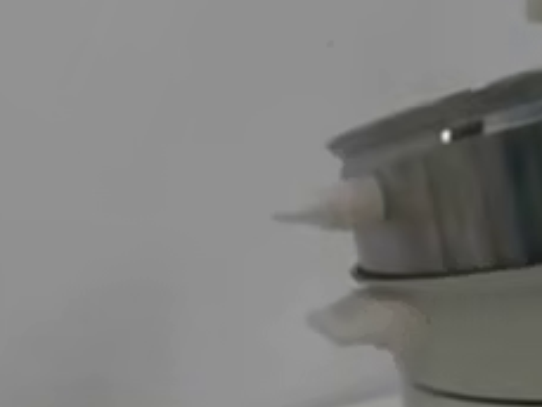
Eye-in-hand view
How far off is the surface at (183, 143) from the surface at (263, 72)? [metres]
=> The distance is about 0.098 metres.
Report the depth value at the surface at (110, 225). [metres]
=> The depth is 0.726 metres.
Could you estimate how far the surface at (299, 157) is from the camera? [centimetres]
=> About 73.7 centimetres from the camera.
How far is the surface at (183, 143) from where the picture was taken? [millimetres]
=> Estimated at 729 millimetres.
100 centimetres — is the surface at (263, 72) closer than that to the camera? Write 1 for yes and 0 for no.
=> 1
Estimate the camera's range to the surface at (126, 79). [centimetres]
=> Somewhere near 72.4 centimetres.
